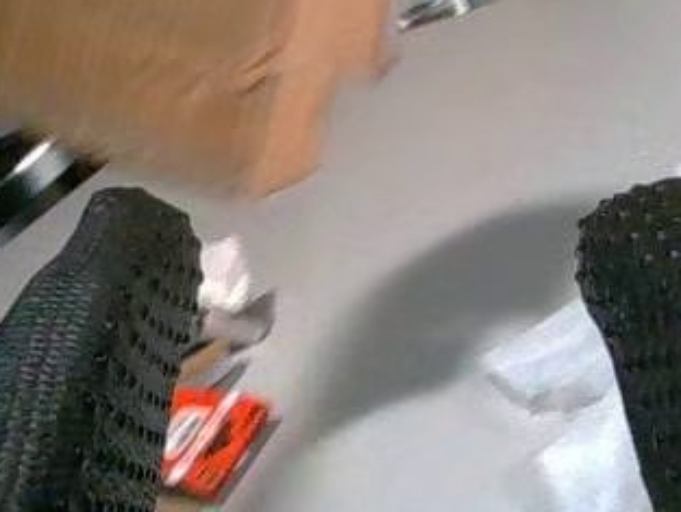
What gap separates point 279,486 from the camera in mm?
357

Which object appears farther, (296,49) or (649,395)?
(296,49)

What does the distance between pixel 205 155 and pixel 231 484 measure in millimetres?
146

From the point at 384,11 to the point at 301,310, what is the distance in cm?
19.9

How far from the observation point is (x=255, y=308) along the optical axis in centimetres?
49.6

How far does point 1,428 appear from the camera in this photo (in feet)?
0.208

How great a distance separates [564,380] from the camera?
31.8cm

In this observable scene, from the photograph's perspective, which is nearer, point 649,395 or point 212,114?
point 649,395

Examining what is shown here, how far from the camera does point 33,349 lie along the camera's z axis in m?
0.069

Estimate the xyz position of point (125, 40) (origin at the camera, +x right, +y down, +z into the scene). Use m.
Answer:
(-0.075, -0.075, 0.296)

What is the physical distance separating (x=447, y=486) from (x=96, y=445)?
0.256 meters

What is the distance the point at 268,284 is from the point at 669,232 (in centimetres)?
43.2

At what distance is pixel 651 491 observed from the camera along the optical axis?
0.089 metres

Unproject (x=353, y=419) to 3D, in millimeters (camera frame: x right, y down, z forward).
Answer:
(5, 65, 369)

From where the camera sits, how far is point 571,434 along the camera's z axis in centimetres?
29.1

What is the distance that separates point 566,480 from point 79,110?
0.194 meters

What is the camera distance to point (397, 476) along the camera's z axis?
1.076ft

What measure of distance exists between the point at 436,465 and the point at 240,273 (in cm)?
21.1

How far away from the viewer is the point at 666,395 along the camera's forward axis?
8.4cm

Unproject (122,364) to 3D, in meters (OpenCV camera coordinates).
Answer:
(-0.018, 0.009, 0.074)
